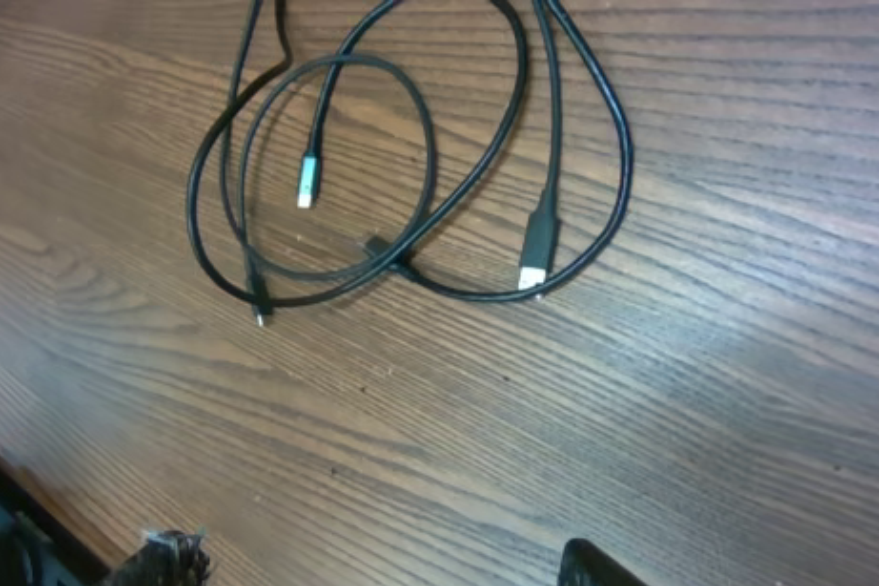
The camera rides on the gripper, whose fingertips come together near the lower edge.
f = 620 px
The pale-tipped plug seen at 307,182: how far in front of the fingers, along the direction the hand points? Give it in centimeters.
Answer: Estimated 28.9 cm.
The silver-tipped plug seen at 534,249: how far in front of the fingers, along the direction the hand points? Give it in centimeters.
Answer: Estimated 20.9 cm.
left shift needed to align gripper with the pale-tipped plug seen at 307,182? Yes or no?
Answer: Yes.
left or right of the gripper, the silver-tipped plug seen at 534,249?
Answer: Right, that's it.
